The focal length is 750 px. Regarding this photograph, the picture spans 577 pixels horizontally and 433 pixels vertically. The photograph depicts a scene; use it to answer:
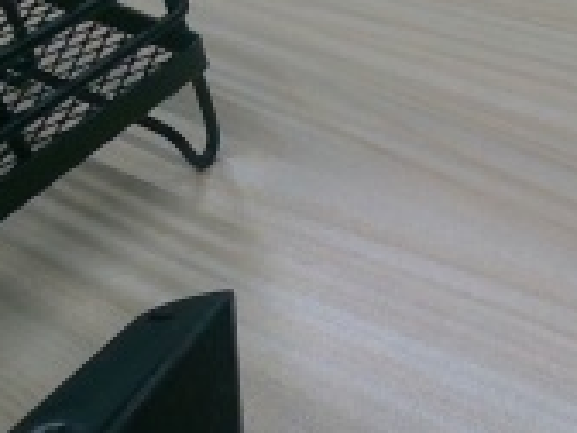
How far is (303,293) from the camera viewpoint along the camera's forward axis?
6.15 inches

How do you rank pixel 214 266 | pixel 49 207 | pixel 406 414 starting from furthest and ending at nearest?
pixel 49 207 → pixel 214 266 → pixel 406 414

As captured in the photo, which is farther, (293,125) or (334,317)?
(293,125)

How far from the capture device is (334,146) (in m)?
0.188

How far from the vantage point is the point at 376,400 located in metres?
0.136

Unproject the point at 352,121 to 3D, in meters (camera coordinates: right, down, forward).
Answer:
(0.017, -0.024, 0.193)

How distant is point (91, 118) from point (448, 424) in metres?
0.092

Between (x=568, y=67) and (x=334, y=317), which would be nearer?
(x=334, y=317)

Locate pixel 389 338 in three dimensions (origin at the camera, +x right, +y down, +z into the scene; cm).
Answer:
(2.0, 2.4, 14.5)

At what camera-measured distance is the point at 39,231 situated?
181 millimetres

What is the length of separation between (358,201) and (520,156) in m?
0.041

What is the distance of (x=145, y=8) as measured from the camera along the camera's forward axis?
0.795ft

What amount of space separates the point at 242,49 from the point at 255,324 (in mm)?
97

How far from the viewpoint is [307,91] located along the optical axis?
205 millimetres

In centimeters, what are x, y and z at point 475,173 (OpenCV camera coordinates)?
(4.4, -1.0, 17.3)

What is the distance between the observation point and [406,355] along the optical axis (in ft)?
0.464

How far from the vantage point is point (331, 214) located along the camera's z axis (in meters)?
0.171

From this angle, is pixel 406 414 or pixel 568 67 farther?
pixel 568 67

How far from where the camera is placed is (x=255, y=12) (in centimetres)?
23.5

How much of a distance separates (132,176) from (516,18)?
0.117m

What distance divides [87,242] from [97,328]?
2.5cm

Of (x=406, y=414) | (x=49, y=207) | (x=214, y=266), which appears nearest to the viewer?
(x=406, y=414)
